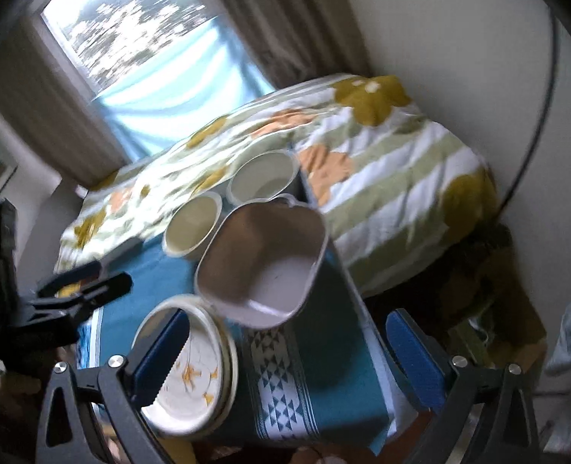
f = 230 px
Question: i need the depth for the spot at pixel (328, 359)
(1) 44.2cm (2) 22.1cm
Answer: 2

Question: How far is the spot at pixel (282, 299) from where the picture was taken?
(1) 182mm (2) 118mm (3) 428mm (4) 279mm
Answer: 4

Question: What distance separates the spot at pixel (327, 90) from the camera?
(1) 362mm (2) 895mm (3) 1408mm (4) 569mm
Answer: 2

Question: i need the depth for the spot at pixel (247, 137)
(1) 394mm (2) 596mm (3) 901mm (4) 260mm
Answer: 3

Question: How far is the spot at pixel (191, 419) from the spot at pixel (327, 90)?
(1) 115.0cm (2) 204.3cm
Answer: 1

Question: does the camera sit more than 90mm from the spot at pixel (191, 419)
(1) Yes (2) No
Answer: 1

